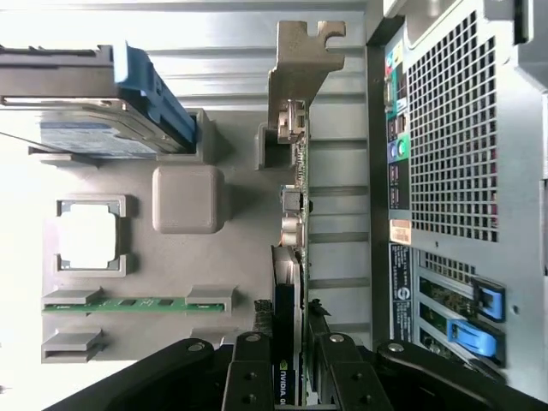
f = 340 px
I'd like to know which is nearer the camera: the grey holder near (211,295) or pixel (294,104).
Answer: Pixel (294,104).
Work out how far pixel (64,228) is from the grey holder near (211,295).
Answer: 12.6 cm.
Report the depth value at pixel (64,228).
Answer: 26.1 cm.
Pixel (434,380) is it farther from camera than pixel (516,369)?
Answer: No.
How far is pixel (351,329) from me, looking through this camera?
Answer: 28.9 cm.
